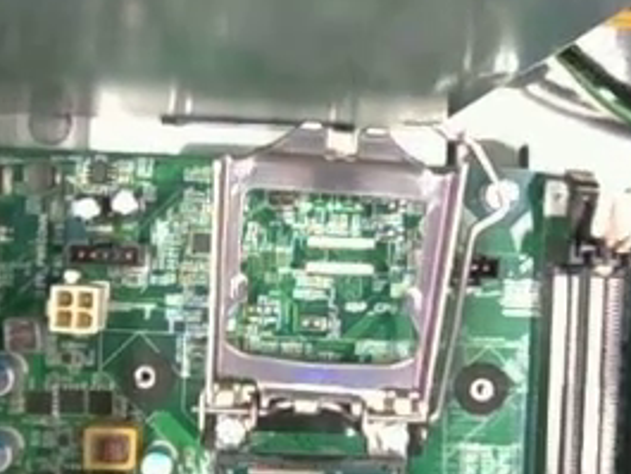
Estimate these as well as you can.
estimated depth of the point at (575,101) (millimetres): 222
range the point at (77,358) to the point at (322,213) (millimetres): 63
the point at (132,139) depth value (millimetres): 214
